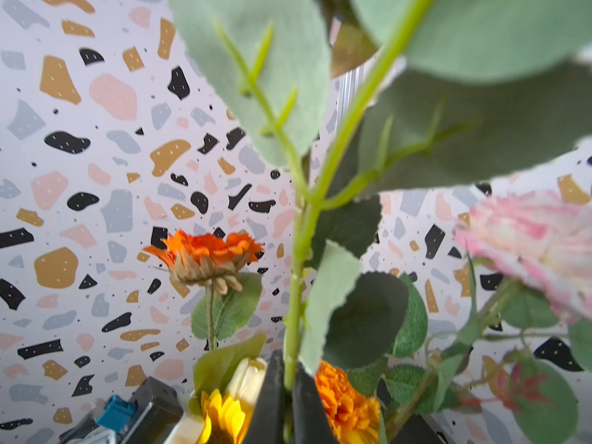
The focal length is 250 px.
Depth reading at the spot at pixel column 130, row 100 in millimeters? Leave out the unit.
367
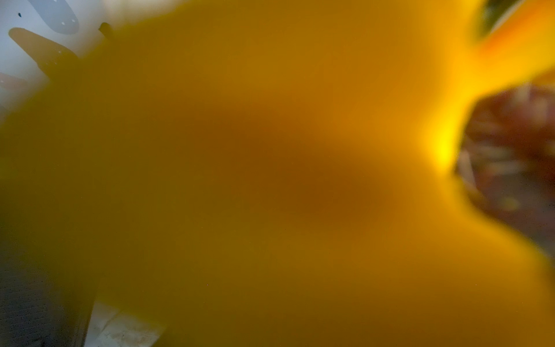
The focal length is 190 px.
Depth reading at the spot at pixel column 381, row 331 in millimeters? Leave out the unit.
75
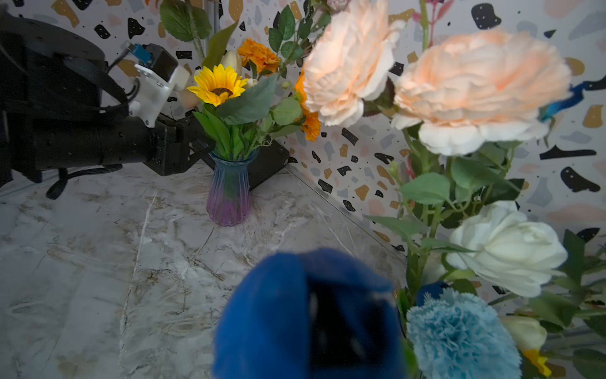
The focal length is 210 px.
Depth reading at the spot at pixel column 145, row 142 in millimeters? Leave out the unit.
271
